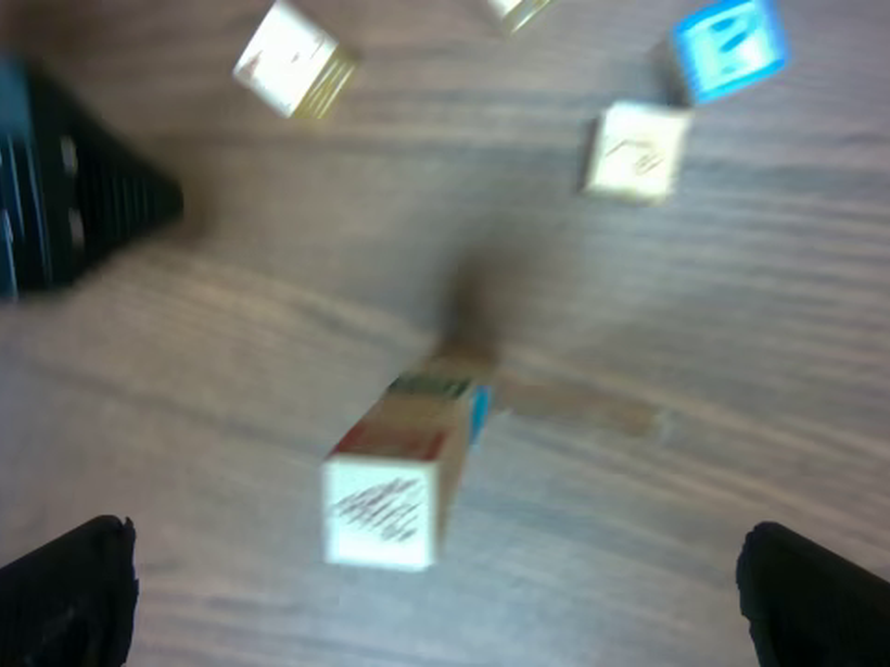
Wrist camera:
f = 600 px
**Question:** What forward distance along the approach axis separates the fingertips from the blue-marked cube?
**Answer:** about 15.9 centimetres

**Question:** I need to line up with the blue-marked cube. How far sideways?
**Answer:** right: 9.6 centimetres

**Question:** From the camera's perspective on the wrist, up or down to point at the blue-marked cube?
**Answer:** up

